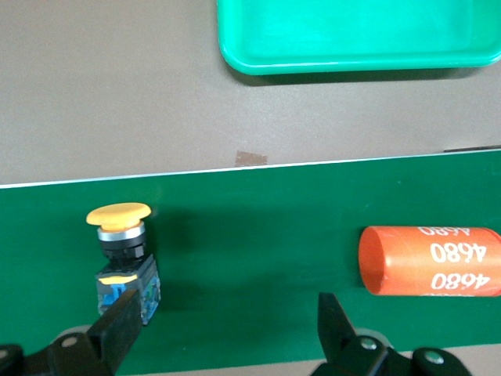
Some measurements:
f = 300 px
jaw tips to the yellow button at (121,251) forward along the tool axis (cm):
3
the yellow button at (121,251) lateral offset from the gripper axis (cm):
left by 7
